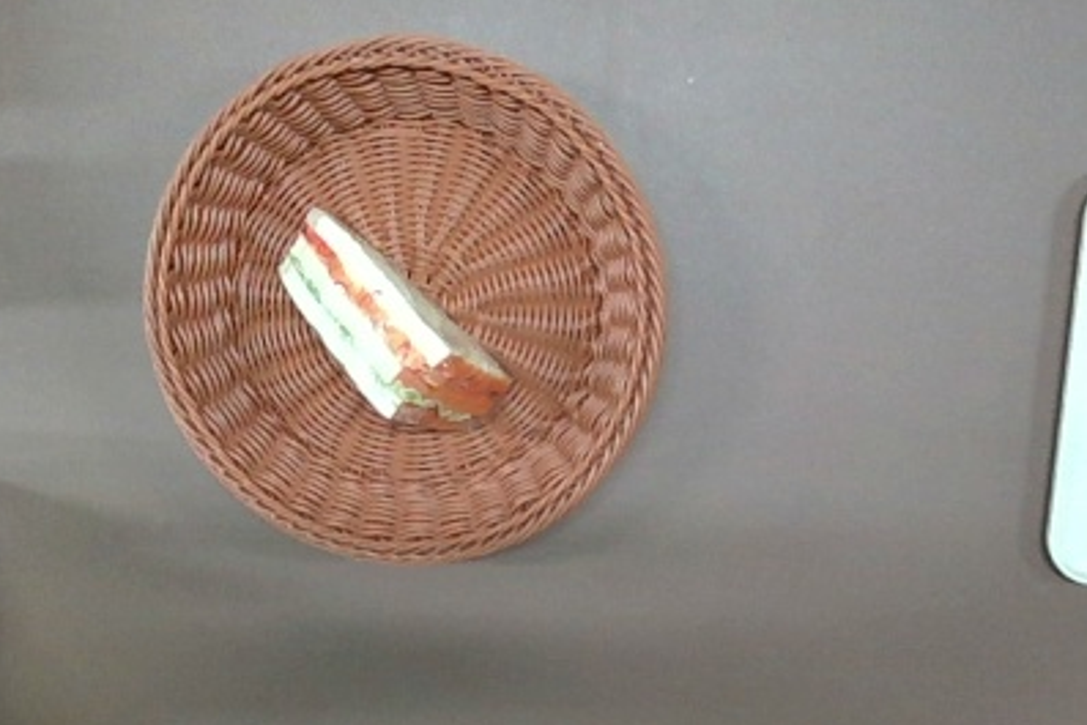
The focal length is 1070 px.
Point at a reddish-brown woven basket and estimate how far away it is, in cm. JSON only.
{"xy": [425, 140], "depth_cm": 61.7}
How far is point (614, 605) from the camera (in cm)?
69.0
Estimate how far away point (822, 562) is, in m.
0.687
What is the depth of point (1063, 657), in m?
0.703
